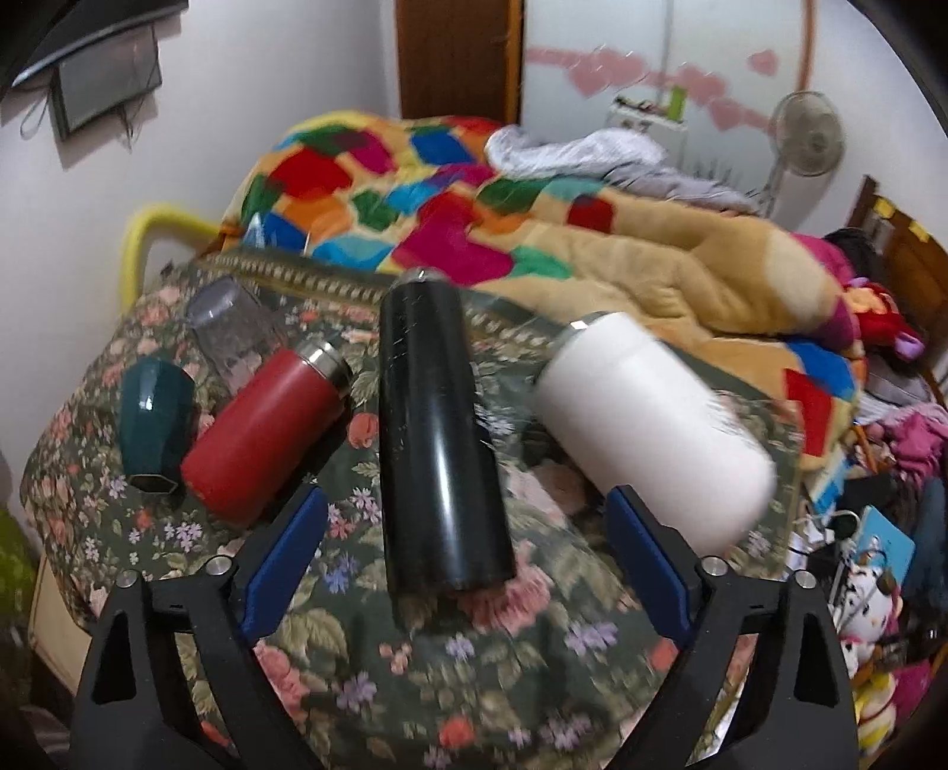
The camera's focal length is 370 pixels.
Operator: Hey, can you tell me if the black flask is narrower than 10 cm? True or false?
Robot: True.
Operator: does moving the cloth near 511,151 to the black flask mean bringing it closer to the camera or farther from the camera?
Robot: Closer.
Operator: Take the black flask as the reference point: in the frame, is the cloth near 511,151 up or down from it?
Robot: Up.
